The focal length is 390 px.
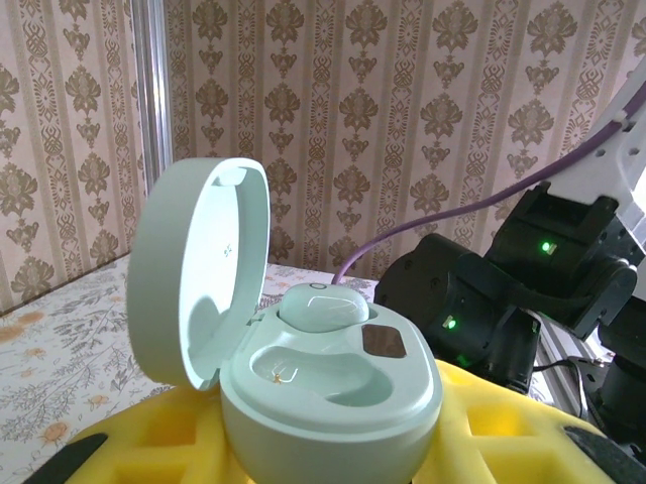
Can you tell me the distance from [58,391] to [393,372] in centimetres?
46.4

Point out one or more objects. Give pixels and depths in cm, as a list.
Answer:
- charging case (333, 393): 6.6 cm

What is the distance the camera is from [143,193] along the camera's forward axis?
31.58 inches

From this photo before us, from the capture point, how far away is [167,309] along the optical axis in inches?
2.08

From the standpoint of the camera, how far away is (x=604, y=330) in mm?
390

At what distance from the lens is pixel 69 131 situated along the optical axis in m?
0.610

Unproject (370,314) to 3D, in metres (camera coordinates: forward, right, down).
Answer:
(0.096, 0.011, 0.017)

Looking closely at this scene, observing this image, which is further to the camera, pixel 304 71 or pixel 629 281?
pixel 304 71

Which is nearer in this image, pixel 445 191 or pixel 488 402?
pixel 488 402

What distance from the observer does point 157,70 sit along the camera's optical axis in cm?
73.3

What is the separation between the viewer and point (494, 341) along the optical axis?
0.240 metres

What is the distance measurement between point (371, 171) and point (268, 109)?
0.731 feet

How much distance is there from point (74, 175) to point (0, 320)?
0.240 m

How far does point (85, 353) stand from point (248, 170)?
488 mm

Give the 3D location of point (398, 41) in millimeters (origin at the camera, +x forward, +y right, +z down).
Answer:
(640, 118, -329)

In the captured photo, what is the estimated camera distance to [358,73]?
0.668 metres

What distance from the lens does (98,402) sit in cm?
39.4

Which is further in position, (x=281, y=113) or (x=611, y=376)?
(x=281, y=113)
